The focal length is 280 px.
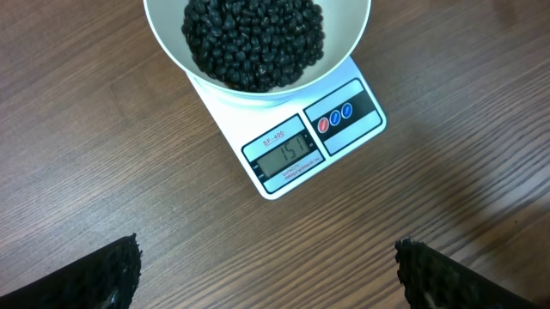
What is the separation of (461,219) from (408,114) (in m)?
0.129

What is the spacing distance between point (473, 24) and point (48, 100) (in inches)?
18.86

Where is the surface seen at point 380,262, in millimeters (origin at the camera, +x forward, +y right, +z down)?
(295, 111, 114)

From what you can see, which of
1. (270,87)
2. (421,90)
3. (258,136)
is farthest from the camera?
(421,90)

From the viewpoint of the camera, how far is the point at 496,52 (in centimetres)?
32.0

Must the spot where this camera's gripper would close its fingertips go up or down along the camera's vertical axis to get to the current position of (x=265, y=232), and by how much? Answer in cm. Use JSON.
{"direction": "down", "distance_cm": 4.6}

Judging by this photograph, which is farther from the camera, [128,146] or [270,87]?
[128,146]

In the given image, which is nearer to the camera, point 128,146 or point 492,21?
point 128,146

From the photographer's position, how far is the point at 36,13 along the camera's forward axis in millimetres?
295

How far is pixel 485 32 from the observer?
0.321m

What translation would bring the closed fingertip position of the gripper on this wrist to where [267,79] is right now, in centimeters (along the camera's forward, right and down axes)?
(15.3, -0.6, -10.1)

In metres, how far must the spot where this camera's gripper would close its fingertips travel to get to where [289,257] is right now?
0.208

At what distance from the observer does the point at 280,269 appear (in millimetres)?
289

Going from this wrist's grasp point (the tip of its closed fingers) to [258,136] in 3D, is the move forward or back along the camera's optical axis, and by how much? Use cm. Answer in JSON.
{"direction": "forward", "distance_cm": 18.0}

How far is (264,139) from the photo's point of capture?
27.5 cm

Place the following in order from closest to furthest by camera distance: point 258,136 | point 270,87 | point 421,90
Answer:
point 270,87, point 258,136, point 421,90

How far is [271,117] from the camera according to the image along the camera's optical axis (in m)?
0.276

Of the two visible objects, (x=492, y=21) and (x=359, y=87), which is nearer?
(x=359, y=87)

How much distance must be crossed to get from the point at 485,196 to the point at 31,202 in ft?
1.580

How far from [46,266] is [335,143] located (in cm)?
31.4

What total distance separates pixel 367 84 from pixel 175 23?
0.203 meters

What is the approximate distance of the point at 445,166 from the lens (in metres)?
0.307

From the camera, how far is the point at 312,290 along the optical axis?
28.9 cm

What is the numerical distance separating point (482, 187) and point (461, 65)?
0.140 meters

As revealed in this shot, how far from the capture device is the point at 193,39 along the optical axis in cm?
24.5

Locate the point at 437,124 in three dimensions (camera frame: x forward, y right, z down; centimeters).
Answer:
(31.0, 18.1, -3.5)

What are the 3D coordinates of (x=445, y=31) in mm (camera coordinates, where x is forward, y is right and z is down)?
(319, 196, -143)
